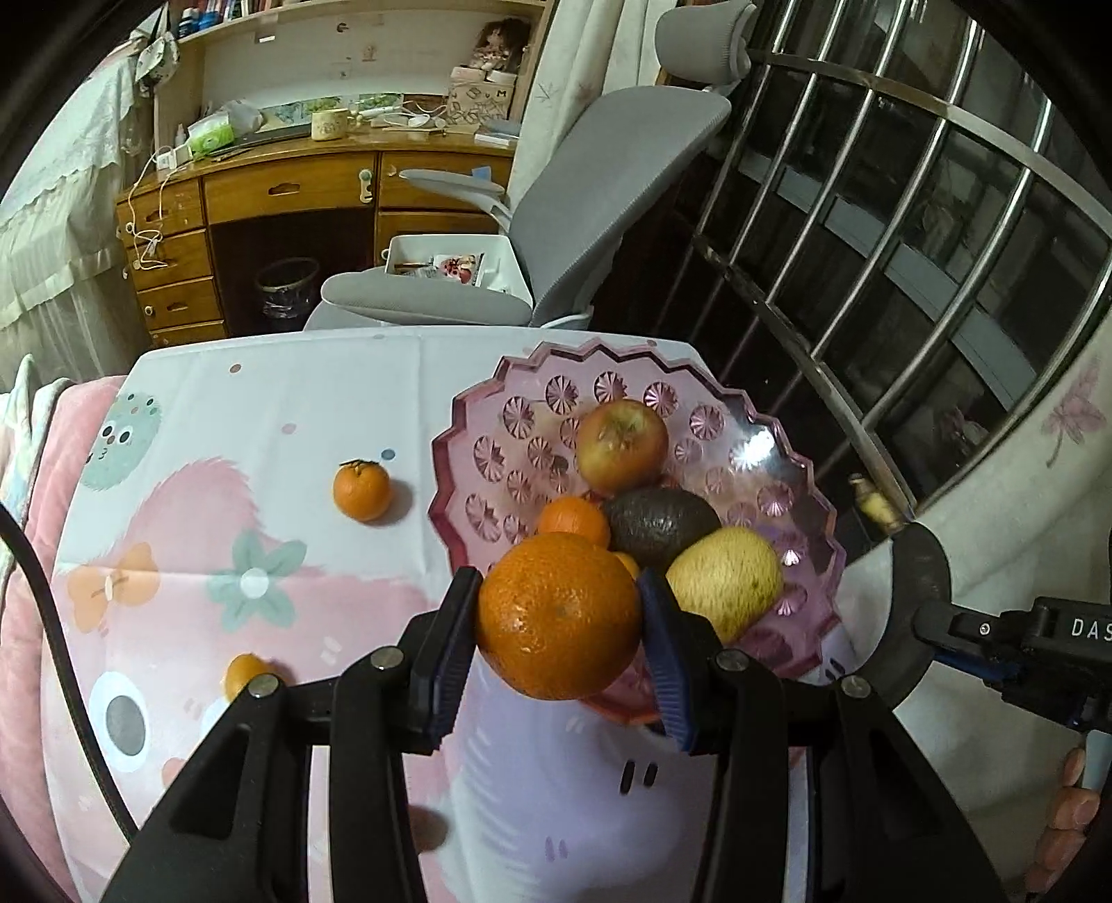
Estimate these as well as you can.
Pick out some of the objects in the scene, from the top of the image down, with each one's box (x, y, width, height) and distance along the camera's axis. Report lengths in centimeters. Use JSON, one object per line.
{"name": "gray office chair", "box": [306, 0, 450, 329], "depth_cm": 55.0}
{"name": "white storage box", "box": [386, 234, 148, 74], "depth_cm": 81.3}
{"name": "black trash bin", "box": [255, 257, 65, 75], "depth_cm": 109.1}
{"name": "pink plastic fruit bowl", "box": [430, 340, 414, 384], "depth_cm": 27.9}
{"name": "red apple", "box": [575, 399, 94, 97], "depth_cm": 27.3}
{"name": "dark green avocado", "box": [603, 487, 118, 86], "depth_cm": 25.5}
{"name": "yellow pear", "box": [667, 527, 116, 116], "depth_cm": 20.3}

